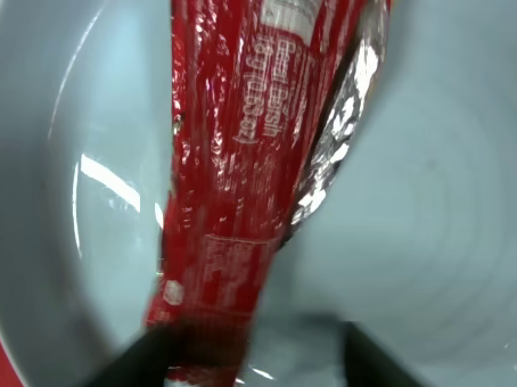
side shift to align with the plate at (454, 250) (millimeters; positive means right): 51
the plate at (454, 250) distance along gripper axis (millimeters): 9
Tool tip up/down in camera frame to the plate at (454, 250): up
